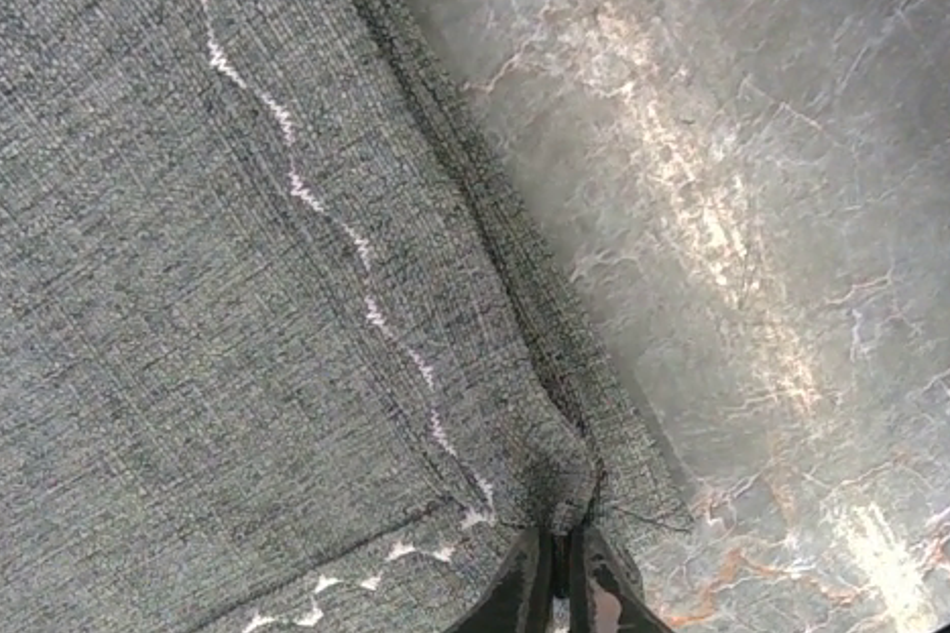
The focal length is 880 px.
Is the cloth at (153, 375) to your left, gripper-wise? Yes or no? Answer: Yes
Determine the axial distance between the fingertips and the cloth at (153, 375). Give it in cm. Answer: Roughly 3.4 cm
